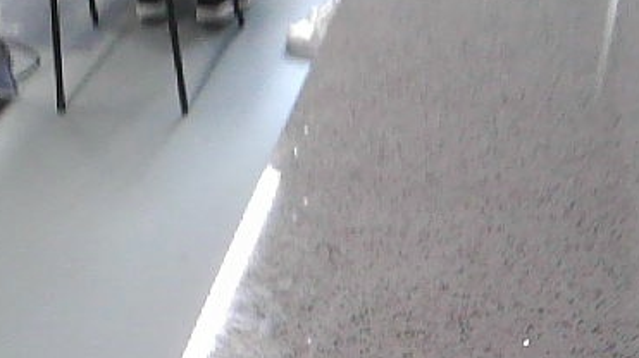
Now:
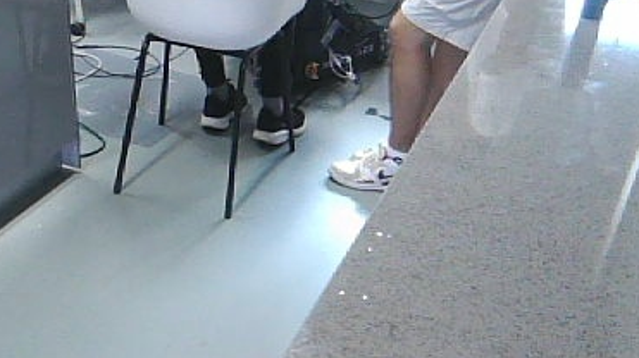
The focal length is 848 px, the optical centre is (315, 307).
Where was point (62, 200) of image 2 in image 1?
[5, 131]
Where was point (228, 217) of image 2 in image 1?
[186, 113]
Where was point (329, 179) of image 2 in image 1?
[287, 49]
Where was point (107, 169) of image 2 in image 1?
[46, 87]
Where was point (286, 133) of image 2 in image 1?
[231, 7]
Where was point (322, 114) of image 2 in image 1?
out of view
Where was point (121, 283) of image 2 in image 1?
[84, 211]
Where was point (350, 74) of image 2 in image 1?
out of view
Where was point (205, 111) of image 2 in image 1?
out of view
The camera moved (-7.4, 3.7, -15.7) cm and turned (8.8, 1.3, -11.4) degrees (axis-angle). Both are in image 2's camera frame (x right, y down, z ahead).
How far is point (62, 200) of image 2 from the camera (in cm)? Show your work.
Match in image 1: (5, 131)
Lens distortion: small
Without the rotation = (5, 131) rotated by (-8.8, -1.3, 11.4) degrees = (19, 204)
Shift in x = 19 − 62 = -43 px
Pixels from centre = 19 − 315 = -296 px
Depth = (focal length × move right − pixels from centre × move ahead) ÷ shift = (848 × (-7.4) − (-296) × (-15.7)) ÷ (-43) = (-6275.2 − 4647.2) ÷ (-43) = -10922.4 ÷ (-43) = 254.0 cm
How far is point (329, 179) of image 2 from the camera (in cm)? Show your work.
Match in image 1: (287, 49)
Lens distortion: small
Without the rotation = (287, 49) rotated by (-8.8, -1.3, 11.4) degrees = (306, 183)
Shift in x = 306 − 329 = -23 px
Pixels from centre = 306 − 315 = -9 px
Depth = (focal length × move right − pixels from centre × move ahead) ÷ shift = (848 × (-7.4) − (-9) × (-15.7)) ÷ (-23) = (-6275.2 − 141.3) ÷ (-23) = -6416.5 ÷ (-23) = 279.0 cm
